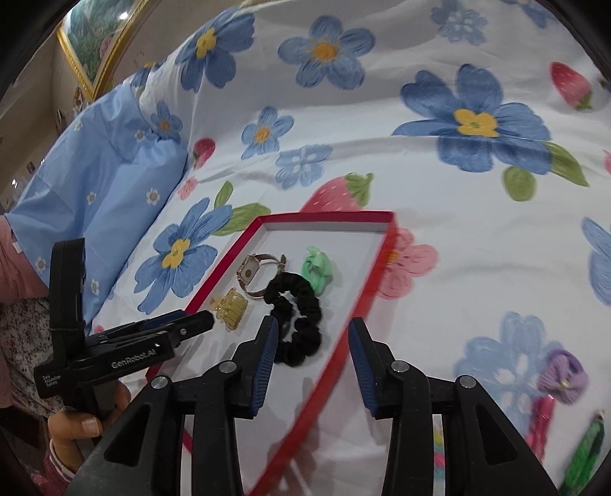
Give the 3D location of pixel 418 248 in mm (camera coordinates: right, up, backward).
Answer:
(104, 13, -210)

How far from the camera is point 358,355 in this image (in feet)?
0.316

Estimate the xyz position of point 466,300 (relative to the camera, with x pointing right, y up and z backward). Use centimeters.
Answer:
(12.6, -3.1, -15.9)

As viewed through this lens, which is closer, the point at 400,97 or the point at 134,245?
the point at 400,97

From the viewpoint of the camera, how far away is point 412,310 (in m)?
0.177

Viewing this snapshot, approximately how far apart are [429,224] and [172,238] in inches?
19.89

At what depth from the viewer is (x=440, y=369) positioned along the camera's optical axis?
0.138 meters

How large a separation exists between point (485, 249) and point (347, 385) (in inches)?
6.66

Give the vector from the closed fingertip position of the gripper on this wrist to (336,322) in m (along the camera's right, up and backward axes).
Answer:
(0.022, -0.017, -0.072)

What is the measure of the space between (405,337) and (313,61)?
1.548ft

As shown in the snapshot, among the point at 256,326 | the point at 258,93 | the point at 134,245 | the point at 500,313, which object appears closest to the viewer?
the point at 500,313

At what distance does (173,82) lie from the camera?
1.399 feet

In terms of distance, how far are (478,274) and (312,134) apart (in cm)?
37.4

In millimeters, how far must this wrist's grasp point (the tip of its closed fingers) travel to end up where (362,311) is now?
67

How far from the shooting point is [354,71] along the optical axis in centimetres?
32.0

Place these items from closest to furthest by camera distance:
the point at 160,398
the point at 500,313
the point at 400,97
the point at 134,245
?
the point at 160,398 → the point at 500,313 → the point at 400,97 → the point at 134,245

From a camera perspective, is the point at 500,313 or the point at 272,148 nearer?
the point at 500,313

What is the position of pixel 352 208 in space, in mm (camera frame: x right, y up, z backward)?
(52, 67, -283)

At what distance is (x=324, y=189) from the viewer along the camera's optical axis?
33.9 cm

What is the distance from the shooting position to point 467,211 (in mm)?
202

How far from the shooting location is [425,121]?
307mm

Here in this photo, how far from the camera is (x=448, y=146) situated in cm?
25.7

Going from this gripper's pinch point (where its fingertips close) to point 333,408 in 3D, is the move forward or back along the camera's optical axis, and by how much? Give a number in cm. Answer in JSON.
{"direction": "forward", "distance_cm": 2.3}

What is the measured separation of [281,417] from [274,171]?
38.4 centimetres

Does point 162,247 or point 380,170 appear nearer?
point 380,170

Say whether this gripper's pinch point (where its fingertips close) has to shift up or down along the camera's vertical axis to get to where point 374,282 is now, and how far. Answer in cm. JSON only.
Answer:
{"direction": "up", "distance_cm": 2.0}

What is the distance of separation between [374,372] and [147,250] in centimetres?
60.5
